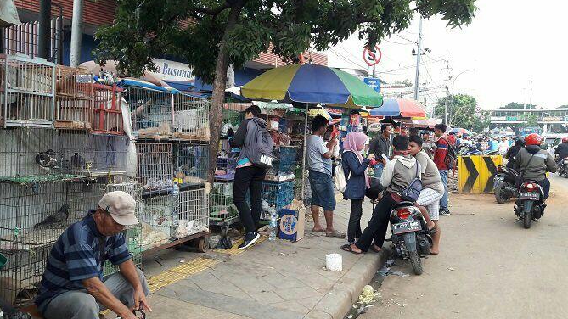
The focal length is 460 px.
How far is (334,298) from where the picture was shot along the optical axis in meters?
4.72

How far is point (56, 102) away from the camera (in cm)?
400

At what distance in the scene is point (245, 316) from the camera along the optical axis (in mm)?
4137

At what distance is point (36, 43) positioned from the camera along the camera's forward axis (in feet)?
23.8

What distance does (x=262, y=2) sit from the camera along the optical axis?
783 centimetres

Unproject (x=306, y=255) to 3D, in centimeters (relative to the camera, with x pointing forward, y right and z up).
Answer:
(622, 30, -130)

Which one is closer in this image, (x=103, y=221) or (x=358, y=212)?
(x=103, y=221)

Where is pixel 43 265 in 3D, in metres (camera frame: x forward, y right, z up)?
(4.21, -2.21, -0.98)

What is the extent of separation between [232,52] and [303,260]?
3.00 meters

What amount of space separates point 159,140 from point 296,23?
3137 mm

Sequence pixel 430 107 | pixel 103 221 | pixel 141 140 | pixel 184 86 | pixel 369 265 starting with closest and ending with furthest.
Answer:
1. pixel 103 221
2. pixel 141 140
3. pixel 369 265
4. pixel 184 86
5. pixel 430 107

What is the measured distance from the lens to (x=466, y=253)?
23.3 feet

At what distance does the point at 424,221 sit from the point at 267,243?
7.33 feet

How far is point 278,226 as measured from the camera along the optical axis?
7.15 m

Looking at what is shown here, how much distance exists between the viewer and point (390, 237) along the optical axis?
7624mm

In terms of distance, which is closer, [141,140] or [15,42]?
[141,140]

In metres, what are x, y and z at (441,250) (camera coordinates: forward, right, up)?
(7.23, 2.48, -1.43)

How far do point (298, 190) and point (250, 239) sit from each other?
7.51 feet

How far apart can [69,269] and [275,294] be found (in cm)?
232

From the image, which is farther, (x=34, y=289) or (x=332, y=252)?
(x=332, y=252)

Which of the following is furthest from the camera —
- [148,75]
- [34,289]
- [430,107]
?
[430,107]

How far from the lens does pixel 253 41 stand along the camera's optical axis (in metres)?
6.43

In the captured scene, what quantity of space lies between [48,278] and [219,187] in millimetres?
3886
